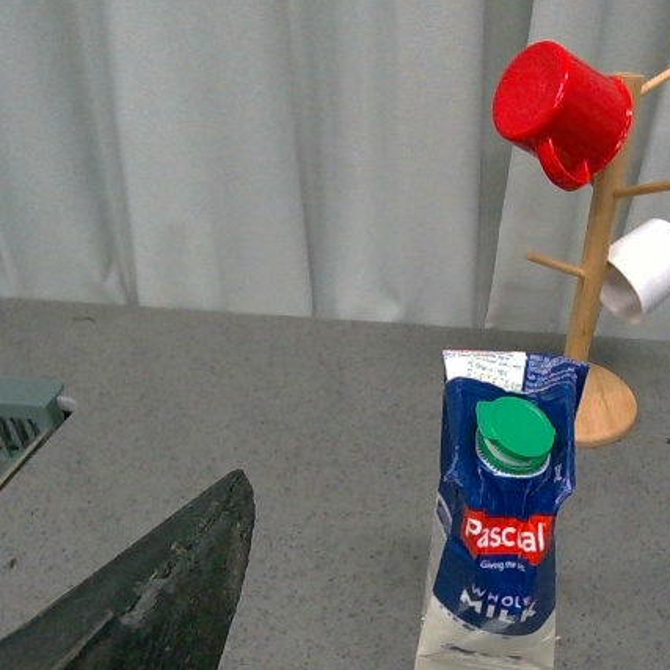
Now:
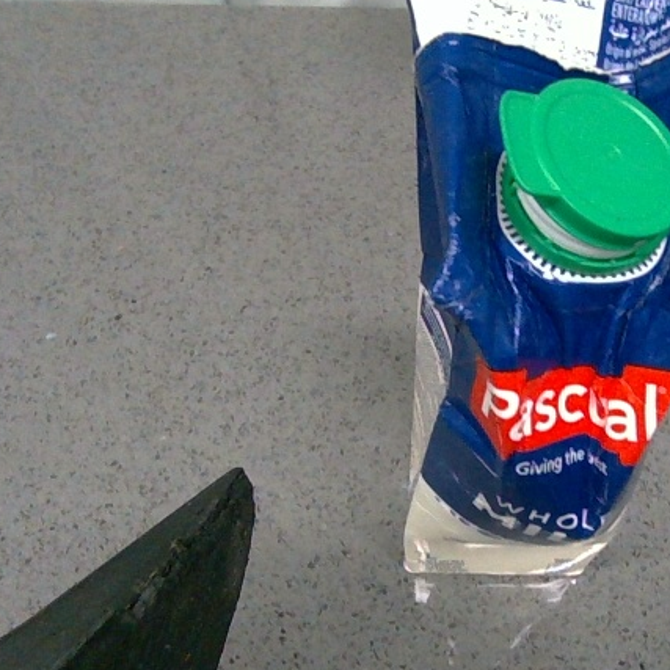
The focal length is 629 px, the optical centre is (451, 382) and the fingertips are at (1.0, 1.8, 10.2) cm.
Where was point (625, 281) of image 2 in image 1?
[529, 477]
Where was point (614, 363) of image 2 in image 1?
[525, 514]
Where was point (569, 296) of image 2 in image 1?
[505, 482]
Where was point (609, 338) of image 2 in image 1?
[523, 503]
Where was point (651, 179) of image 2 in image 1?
[537, 435]
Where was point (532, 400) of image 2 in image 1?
[488, 529]
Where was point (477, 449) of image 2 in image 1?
[463, 558]
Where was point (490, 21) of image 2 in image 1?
[476, 372]
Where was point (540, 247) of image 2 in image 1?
[492, 461]
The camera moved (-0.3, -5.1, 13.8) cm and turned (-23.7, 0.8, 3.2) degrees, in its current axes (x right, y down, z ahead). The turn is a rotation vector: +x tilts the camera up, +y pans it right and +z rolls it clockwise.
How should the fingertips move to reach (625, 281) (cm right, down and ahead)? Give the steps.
Match in image 1: (529, 477)
Lens distortion: small
With the camera's turn undone = (529, 477) rotated by (23.7, -0.8, -3.2) degrees = (520, 208)
Shift in x = 520 − 625 = -105 px
Pixels from centre = 520 − 451 = 69 px
Depth = (focal length × move right − pixels from centre × move ahead) / shift = (629 × (-0.3) − 69 × 13.8) / (-105) = (-188.7 − 952.2) / (-105) = -1140.9 / (-105) = 10.9 cm
Right of the camera = (x − centre x) × depth / focal length = (625 − 451) × 10.9 / 629 = 3.0 cm
Down from the camera = (y − centre y) × depth / focal length = (281 − 382) × 10.9 / 629 = -1.8 cm
Offset = (right, down, depth) − fingertips = (3.0, -1.8, 10.9) − (1.0, 1.8, 10.2) = (2.0, -3.6, 0.7) cm
Between the fingers? no
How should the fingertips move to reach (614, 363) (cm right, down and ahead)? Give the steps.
Match in image 1: (525, 514)
Lens distortion: small
With the camera's turn undone = (525, 514) rotated by (23.7, -0.8, -3.2) degrees = (516, 246)
Shift in y = 246 − 363 = -117 px
Pixels from centre = 246 − 382 = -136 px
Depth = (focal length × move down − pixels from centre × move ahead) / shift = (629 × (-5.1) − (-136) × 13.8) / (-117) = (-3207.9 − (-1876.8)) / (-117) = -1331.1 / (-117) = 11.4 cm
Right of the camera = (x − centre x) × depth / focal length = (614 − 451) × 11.4 / 629 = 3.0 cm
Down from the camera = (y − centre y) × depth / focal length = (363 − 382) × 11.4 / 629 = -0.3 cm
Offset = (right, down, depth) − fingertips = (3.0, -0.3, 11.4) − (1.0, 1.8, 10.2) = (2.0, -2.1, 1.2) cm
Between the fingers? no
